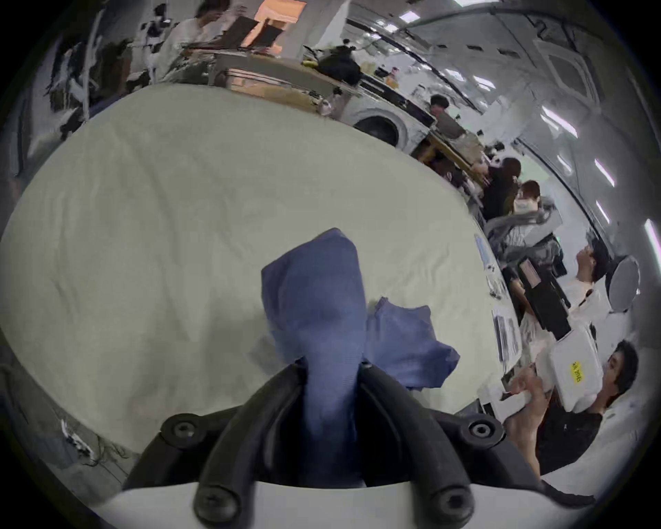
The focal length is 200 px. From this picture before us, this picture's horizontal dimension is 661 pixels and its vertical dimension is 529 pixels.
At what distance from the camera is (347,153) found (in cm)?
57.0

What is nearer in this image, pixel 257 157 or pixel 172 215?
pixel 172 215

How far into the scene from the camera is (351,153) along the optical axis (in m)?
0.585

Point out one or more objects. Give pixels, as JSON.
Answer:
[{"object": "cloth", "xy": [315, 297]}]

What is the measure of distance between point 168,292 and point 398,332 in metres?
0.344

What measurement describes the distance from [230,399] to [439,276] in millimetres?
513

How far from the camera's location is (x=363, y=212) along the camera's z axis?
0.438m

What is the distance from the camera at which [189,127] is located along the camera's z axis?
1.085 feet

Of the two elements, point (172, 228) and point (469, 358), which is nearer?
point (172, 228)

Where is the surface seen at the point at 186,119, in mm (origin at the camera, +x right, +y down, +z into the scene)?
(-398, -403, 340)

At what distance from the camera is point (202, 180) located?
0.939 feet

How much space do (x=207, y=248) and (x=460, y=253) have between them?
728mm

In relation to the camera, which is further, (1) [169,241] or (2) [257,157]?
(2) [257,157]

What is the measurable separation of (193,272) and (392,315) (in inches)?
12.21

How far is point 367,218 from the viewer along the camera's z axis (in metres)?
0.434

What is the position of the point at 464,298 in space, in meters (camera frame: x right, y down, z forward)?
(0.389, 0.095, 0.482)

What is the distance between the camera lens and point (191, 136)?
0.319 m

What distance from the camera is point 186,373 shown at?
0.165 metres
